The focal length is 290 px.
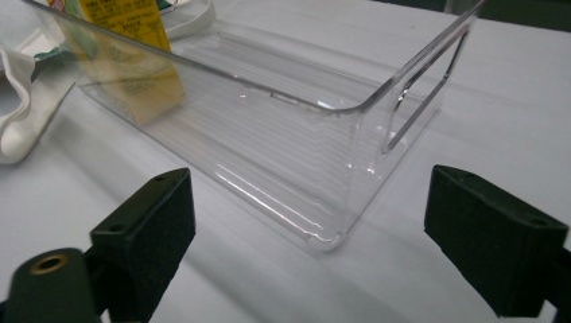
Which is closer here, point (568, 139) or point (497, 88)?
point (568, 139)

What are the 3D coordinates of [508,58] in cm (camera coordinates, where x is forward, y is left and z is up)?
(25.9, -20.0, 9.2)

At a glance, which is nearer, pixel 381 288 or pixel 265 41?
pixel 381 288

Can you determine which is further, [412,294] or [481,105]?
[481,105]

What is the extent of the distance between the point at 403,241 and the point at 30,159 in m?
0.231

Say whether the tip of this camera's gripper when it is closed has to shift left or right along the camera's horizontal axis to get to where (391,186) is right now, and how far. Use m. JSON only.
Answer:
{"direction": "right", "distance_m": 0.049}

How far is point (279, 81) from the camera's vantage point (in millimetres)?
251

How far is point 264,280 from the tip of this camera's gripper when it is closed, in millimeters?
48

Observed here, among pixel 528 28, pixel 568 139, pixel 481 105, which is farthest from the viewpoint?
pixel 528 28

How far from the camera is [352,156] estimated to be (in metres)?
0.096

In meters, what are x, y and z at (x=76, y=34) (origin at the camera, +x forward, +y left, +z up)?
(0.166, 0.119, 0.073)

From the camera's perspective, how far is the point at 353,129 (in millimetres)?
86

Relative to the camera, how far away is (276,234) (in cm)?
13.9

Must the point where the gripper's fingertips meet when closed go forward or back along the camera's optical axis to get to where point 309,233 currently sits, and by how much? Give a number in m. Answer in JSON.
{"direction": "forward", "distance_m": 0.026}

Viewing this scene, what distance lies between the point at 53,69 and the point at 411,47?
1.078 feet

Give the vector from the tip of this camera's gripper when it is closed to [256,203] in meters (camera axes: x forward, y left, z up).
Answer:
(0.040, 0.024, -0.016)

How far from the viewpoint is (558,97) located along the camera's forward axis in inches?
8.40

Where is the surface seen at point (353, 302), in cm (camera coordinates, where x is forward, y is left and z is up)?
(11.5, -2.7, -5.6)

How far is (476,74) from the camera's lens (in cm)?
24.1

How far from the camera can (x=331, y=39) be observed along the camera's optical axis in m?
0.308

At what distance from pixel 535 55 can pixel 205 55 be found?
0.306 m

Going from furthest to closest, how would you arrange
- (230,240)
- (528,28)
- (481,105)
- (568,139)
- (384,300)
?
(528,28)
(481,105)
(568,139)
(230,240)
(384,300)

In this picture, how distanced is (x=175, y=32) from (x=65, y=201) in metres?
0.222

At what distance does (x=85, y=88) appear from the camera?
23.4cm

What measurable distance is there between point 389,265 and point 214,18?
33.8 centimetres

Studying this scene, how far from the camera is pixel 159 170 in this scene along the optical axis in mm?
175
